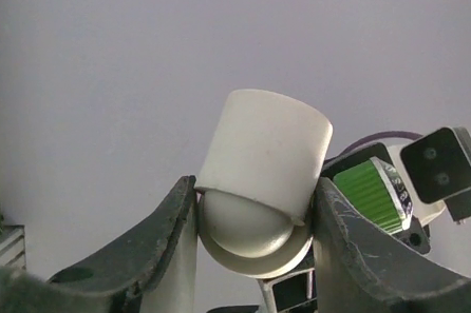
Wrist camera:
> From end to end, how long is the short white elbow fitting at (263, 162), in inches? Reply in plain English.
Taking its longest dimension, the short white elbow fitting at (263, 162) measures about 2.1 inches.
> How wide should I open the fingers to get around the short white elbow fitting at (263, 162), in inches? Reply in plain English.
The real width of the short white elbow fitting at (263, 162) is roughly 1.3 inches.
